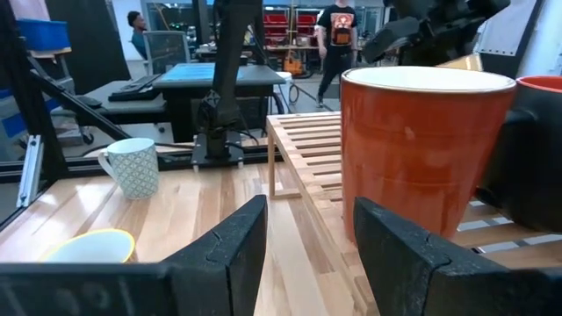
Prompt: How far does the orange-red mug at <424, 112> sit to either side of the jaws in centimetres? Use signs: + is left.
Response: -6

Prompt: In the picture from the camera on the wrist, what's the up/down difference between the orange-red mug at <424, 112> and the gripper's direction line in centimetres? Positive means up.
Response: 3

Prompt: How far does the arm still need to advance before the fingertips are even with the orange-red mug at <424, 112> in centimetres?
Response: 5

